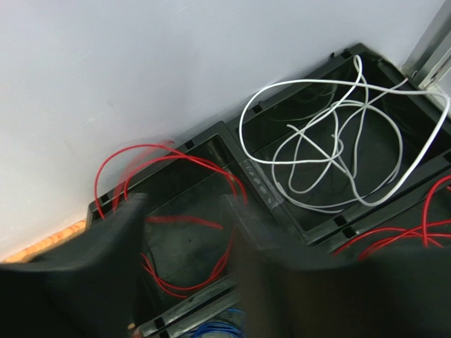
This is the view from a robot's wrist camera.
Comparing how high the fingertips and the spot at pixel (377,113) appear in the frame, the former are lower.
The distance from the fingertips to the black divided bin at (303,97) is 18 cm.
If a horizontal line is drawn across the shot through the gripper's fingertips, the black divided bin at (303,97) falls above it.
